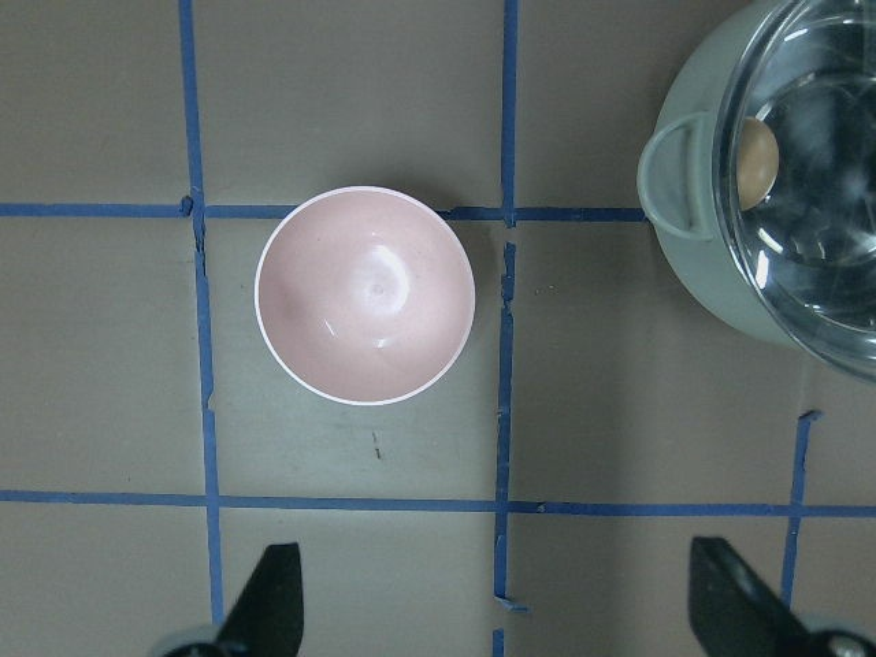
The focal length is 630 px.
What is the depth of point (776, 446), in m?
0.507
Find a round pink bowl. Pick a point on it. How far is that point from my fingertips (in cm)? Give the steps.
Where the fingertips would meet: at (490, 558), depth ≈ 16.0 cm
Round pink bowl: at (366, 284), depth ≈ 48.8 cm
Ahead = object depth - fingertip depth = 48.8 - 16.0 = 32.8 cm
Right of the fingertips ≈ -7.1 cm
Down from the fingertips ≈ -9.4 cm
Distance = sqrt(ahead^2 + right^2 + down^2) = sqrt(32.8^2 + (-7.1)^2 + (-9.4)^2) = 34.9 cm
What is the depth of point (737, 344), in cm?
49.5
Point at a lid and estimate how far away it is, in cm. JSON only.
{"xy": [804, 75], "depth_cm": 41.5}
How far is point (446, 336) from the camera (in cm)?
45.7
